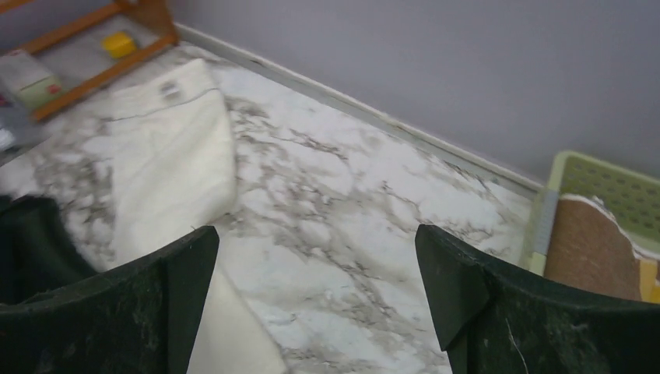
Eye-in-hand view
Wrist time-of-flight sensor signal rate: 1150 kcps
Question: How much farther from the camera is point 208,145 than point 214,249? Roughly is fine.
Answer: 13 in

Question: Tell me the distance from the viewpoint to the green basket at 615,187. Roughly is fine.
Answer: 15 in

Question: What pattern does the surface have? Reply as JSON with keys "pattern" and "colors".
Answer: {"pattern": "marbled", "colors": ["white", "grey"]}

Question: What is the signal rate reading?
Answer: The signal rate reading is 1150 kcps.

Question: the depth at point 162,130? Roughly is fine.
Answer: 20 in

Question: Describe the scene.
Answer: Two black gripper fingers reach over a marbled white and grey surface in front of a plain grey wall. A white sheet or cloth lies on the left, near a wooden frame with a small yellow item. On the right is a pale green container with something brown inside.

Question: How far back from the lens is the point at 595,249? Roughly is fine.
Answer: 13 in

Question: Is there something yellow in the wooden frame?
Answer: Yes, there is a small yellow item in the wooden frame.

